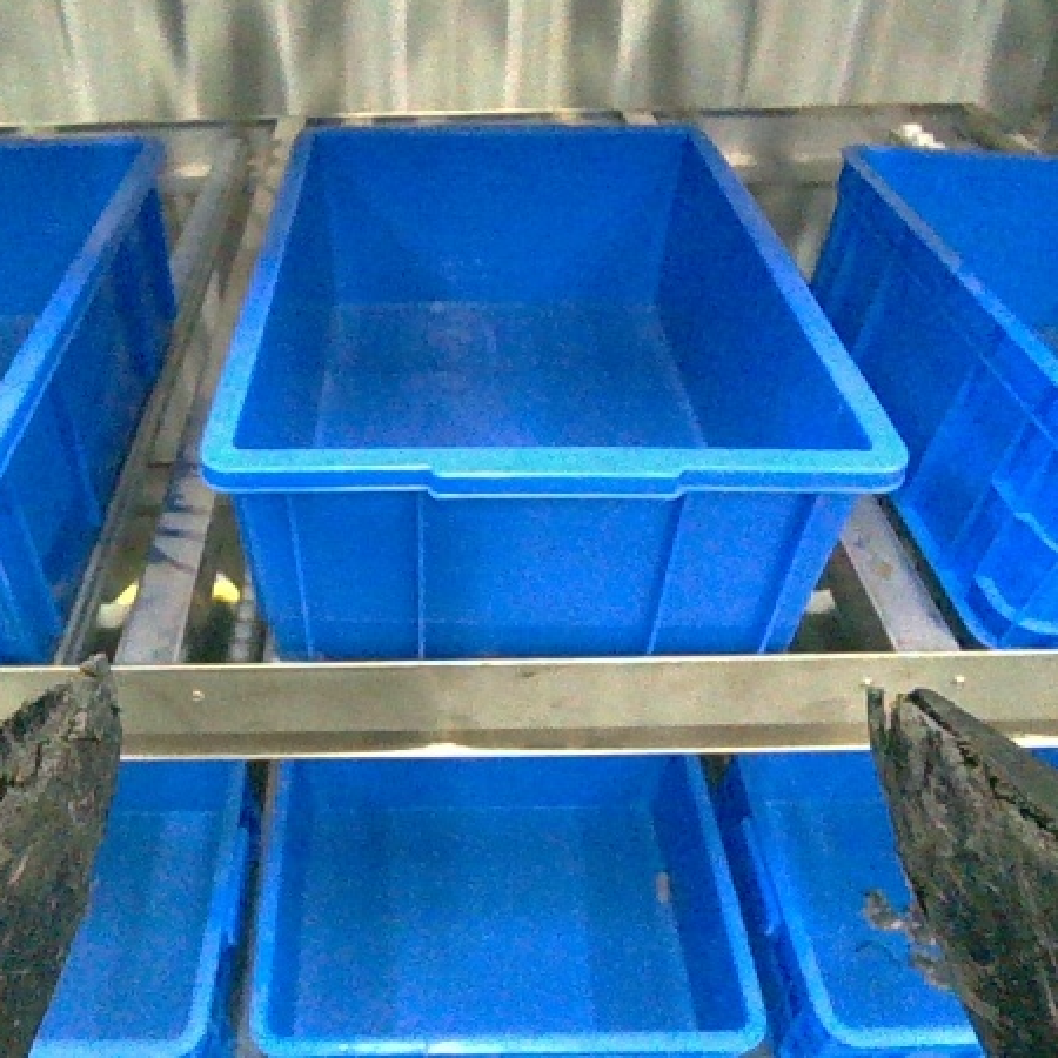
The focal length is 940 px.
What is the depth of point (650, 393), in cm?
76.5
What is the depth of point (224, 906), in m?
0.760
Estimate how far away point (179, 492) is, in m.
0.658
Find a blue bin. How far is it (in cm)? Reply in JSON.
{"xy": [541, 405], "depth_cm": 75.4}
